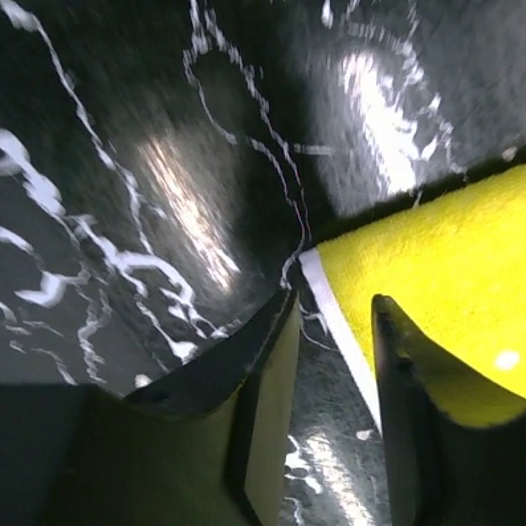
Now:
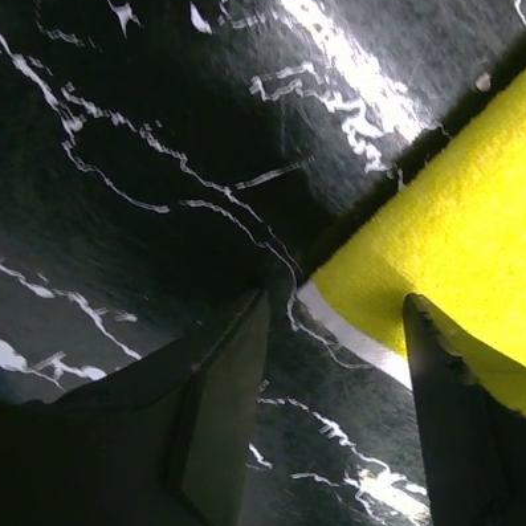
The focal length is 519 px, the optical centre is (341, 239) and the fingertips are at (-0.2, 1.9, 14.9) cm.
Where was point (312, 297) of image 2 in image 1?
[310, 262]
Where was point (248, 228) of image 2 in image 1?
[286, 184]
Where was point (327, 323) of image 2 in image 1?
[312, 290]
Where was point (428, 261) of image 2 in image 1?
[416, 270]
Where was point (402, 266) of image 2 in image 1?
[394, 264]
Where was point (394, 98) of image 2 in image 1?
[439, 134]
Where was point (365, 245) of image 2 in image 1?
[372, 236]
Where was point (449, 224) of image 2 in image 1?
[443, 246]
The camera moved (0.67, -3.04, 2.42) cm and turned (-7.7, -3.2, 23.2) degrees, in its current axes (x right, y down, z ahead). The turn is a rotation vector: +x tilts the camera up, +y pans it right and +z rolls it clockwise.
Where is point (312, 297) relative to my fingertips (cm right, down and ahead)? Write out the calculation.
In image 1: (310, 262)
Lens distortion: small
Without the rotation = (310, 262) rotated by (7.7, 3.2, -23.2) degrees = (336, 199)
Parallax in y = 199 - 297 = -98 px
Pixels from centre = 199 - 239 = -40 px
Depth = (focal length * move down - pixels from centre * move ahead) / parallax = (519 * (-3.04) - (-40) * 2.42) / (-98) = (-1577.76 - (-96.8)) / (-98) = -1480.96 / (-98) = 15.1 cm
Right of the camera = (x - centre x) * depth / focal length = (312 - 341) * 15.1 / 519 = -0.8 cm
Down from the camera = (y - centre y) * depth / focal length = (297 - 239) * 15.1 / 519 = 1.7 cm
From the fingertips = (right, down, depth) - fingertips = (-0.8, 1.7, 15.1) - (-0.2, 1.9, 14.9) = (-0.6, -0.2, 0.2) cm
Is that point where the fingertips would close? yes
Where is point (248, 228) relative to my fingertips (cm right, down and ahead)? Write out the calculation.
In image 1: (286, 184)
Lens distortion: small
Without the rotation = (286, 184) rotated by (7.7, 3.2, -23.2) degrees = (282, 135)
Parallax in y = 135 - 228 = -93 px
Pixels from centre = 135 - 239 = -104 px
Depth = (focal length * move down - pixels from centre * move ahead) / parallax = (519 * (-3.04) - (-104) * 2.42) / (-93) = (-1577.76 - (-251.68)) / (-93) = -1326.08 / (-93) = 14.3 cm
Right of the camera = (x - centre x) * depth / focal length = (248 - 341) * 14.3 / 519 = -2.6 cm
Down from the camera = (y - centre y) * depth / focal length = (228 - 239) * 14.3 / 519 = -0.3 cm
From the fingertips = (right, down, depth) - fingertips = (-2.6, -0.3, 14.3) - (-0.2, 1.9, 14.9) = (-2.4, -2.2, -0.6) cm
Is that point where the fingertips would close? no
